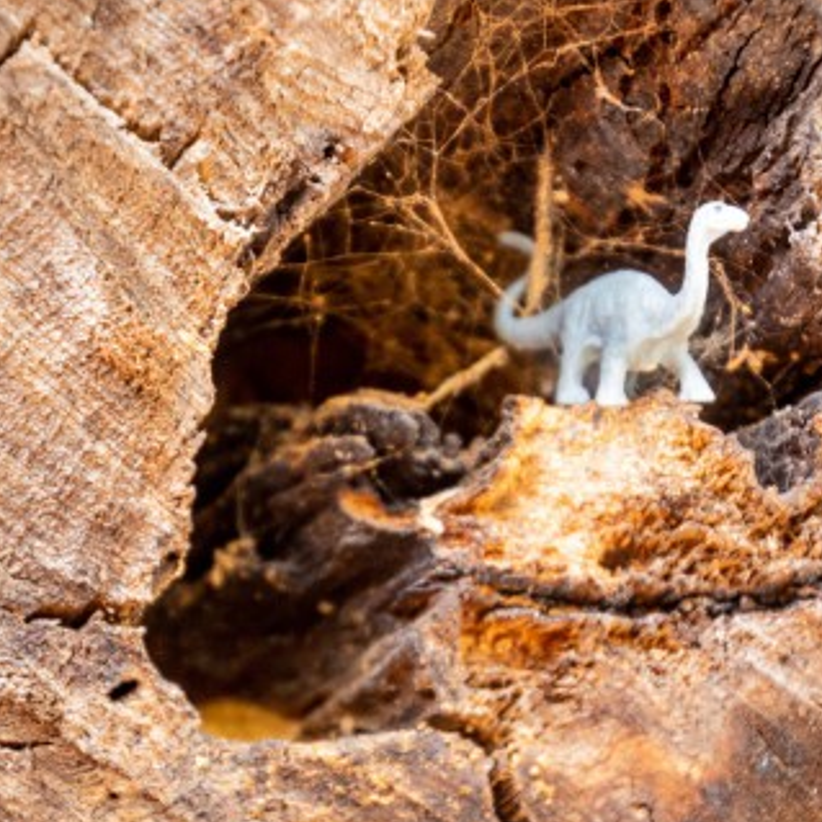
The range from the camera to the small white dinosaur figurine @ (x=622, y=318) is 22.3 cm.
